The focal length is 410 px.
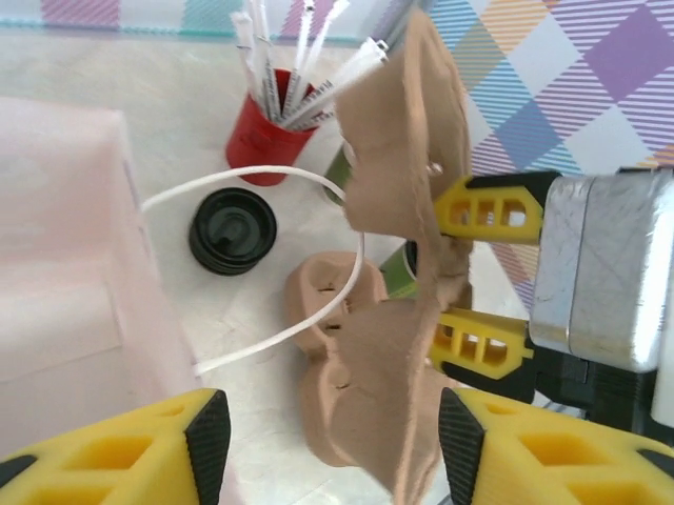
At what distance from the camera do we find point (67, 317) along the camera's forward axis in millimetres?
391

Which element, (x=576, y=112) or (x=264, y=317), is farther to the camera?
(x=576, y=112)

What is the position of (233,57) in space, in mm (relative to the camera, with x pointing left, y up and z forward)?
(151, 304, 635)

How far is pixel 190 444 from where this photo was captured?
2.78 inches

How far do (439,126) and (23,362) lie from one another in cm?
39.6

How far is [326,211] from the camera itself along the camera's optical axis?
58.8 centimetres

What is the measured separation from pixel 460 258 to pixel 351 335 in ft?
0.192

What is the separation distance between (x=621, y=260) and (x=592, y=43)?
67.6cm

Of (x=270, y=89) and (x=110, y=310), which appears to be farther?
(x=270, y=89)

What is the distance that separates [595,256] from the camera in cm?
8.9

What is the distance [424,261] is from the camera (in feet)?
0.534

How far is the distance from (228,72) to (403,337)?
58.2cm

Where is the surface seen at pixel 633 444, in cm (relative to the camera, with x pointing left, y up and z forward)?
(-4.8, -3.0, 6.4)

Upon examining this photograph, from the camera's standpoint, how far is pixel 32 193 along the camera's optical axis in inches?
9.73

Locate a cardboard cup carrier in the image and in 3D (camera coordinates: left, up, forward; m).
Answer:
[400, 138], at (-0.025, 0.042, 0.151)

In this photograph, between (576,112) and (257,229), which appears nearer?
(257,229)

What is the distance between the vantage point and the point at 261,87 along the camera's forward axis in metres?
0.451

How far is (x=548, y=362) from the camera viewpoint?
14.4 centimetres
